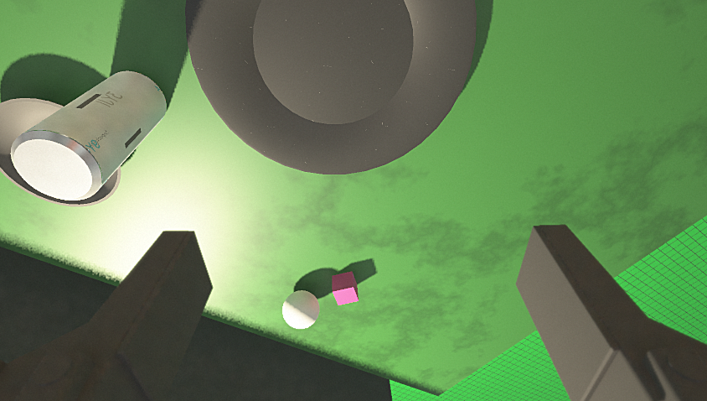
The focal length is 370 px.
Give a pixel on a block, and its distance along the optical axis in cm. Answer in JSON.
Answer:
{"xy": [345, 288], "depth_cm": 48.1}

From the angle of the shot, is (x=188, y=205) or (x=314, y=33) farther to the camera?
(x=188, y=205)

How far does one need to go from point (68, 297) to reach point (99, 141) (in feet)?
1.53

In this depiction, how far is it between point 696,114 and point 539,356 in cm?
240.4

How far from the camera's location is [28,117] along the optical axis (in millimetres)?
350

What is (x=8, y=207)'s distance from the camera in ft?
1.36

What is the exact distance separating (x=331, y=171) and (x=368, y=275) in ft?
0.59

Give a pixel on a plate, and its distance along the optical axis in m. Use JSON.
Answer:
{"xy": [332, 74], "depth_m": 0.347}

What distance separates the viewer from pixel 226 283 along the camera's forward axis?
50.2cm

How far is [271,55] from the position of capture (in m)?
0.33

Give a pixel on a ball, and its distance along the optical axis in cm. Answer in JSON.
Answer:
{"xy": [301, 309], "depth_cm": 48.0}

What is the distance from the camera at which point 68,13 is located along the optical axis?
0.31 meters

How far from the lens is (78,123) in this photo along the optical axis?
24.9 cm

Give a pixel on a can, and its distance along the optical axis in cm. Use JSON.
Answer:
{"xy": [89, 137], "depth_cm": 24.8}

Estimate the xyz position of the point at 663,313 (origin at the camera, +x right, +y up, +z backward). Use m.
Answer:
(1.812, -0.659, -2.190)

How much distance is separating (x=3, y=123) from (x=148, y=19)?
0.17m

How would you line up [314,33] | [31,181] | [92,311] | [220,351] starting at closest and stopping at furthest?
[31,181], [314,33], [92,311], [220,351]

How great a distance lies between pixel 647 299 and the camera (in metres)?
2.11

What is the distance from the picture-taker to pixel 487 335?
604mm

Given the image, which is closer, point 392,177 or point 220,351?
point 392,177

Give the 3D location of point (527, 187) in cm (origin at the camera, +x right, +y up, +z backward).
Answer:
(20.4, 1.5, -43.9)
